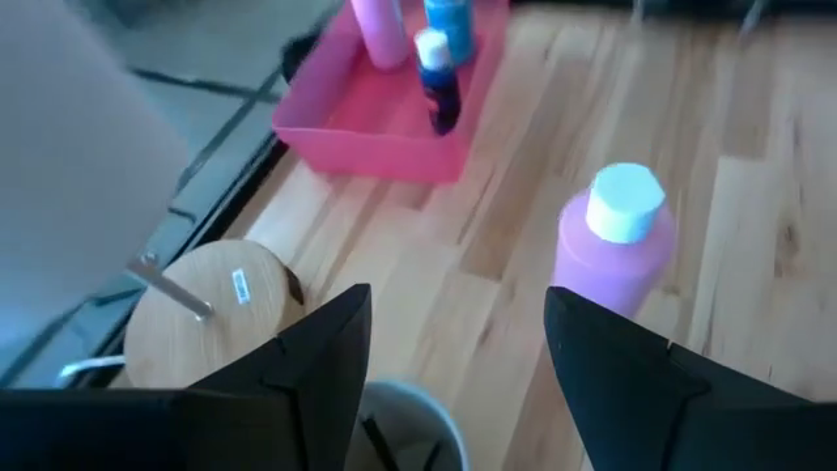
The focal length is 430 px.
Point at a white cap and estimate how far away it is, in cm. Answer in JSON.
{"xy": [623, 203], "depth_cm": 16.3}
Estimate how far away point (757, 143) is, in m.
0.355
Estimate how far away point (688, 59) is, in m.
0.426
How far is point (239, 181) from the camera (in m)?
0.444
